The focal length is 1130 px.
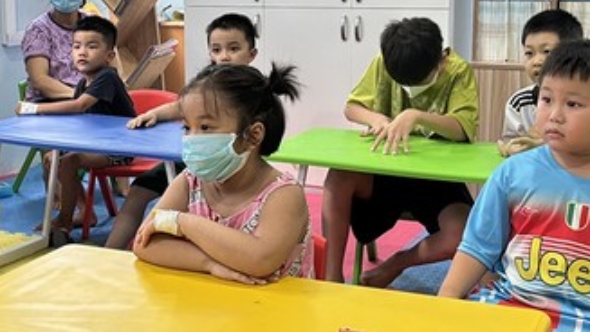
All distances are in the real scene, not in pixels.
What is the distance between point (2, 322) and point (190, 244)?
438 mm

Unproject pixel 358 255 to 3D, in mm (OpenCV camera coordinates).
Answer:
(224, 319, 4068)

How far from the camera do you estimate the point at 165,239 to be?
7.27 ft

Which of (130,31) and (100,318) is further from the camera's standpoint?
(130,31)

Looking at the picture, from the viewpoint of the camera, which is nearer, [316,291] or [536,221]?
[316,291]

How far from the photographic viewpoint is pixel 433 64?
145 inches

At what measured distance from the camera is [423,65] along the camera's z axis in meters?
3.64

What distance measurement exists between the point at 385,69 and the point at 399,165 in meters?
0.57

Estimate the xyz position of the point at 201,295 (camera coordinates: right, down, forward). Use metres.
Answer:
(-0.17, 0.23, 2.03)

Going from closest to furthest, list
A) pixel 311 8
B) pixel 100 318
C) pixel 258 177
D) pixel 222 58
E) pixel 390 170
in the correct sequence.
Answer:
pixel 100 318 → pixel 258 177 → pixel 390 170 → pixel 222 58 → pixel 311 8

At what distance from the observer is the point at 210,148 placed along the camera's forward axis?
7.35 ft

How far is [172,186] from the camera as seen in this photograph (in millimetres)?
2375

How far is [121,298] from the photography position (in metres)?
2.01

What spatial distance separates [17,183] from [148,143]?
2206mm

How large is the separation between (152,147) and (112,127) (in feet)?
1.79

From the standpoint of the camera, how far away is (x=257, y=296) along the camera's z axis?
203cm

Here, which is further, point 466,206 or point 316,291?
point 466,206

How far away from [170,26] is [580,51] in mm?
4847

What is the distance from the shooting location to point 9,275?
2121 millimetres

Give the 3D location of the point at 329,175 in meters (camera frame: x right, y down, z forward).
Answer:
(0.12, 0.03, 3.88)

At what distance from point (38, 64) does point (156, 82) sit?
4.10 feet

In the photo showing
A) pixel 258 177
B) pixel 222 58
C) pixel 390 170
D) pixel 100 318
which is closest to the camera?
pixel 100 318

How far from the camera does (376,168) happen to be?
3.35 metres
